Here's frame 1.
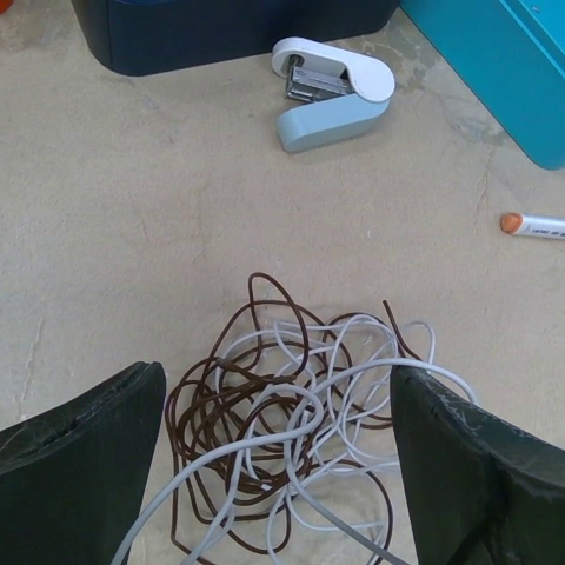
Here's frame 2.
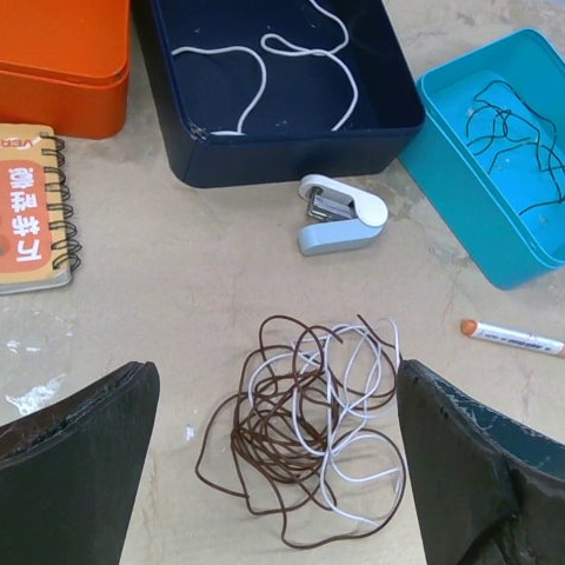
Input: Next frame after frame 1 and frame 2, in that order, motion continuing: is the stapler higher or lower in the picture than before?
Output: Lower.
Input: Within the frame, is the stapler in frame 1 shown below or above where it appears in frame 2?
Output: Above.
